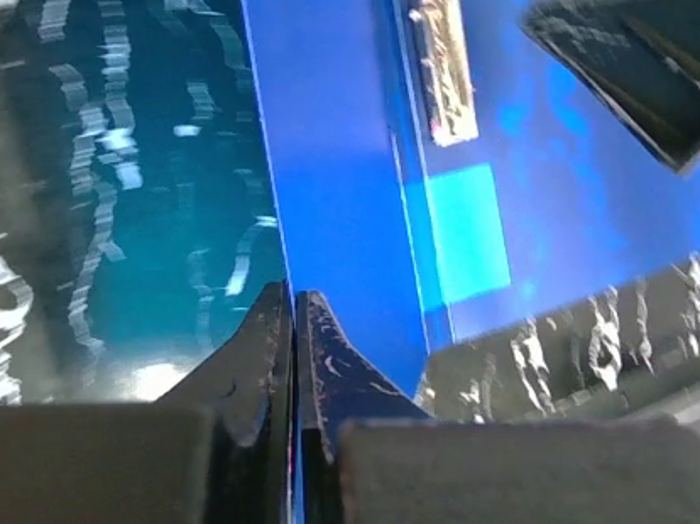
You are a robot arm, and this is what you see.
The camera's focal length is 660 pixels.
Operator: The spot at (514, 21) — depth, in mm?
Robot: 372
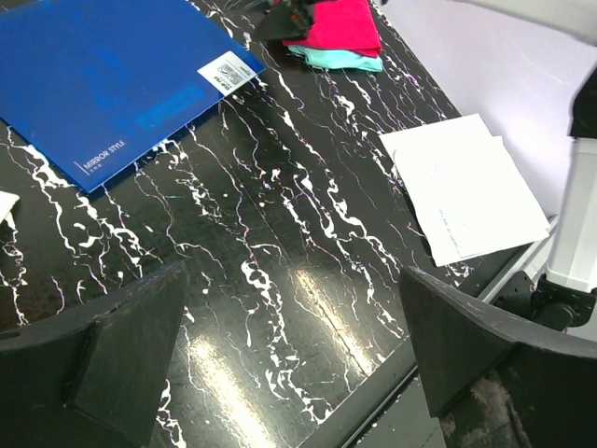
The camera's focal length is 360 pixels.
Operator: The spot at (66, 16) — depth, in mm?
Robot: 470
